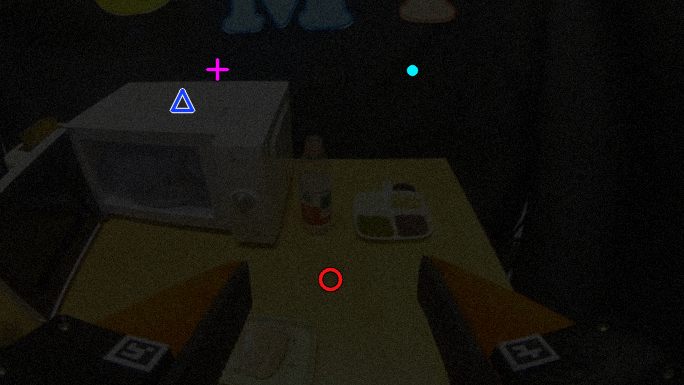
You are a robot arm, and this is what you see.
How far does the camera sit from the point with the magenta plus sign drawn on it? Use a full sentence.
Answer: The range from the camera to the point with the magenta plus sign drawn on it is 767 mm.
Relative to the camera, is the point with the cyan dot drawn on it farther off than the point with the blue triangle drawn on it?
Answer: Yes.
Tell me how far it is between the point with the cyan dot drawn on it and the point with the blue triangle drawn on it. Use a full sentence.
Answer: The distance from the point with the cyan dot drawn on it to the point with the blue triangle drawn on it is 550 mm.
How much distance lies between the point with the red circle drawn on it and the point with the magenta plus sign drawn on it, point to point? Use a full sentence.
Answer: In the real scene, the point with the red circle drawn on it and the point with the magenta plus sign drawn on it are separated by 617 mm, point to point.
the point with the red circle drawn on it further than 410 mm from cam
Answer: Yes.
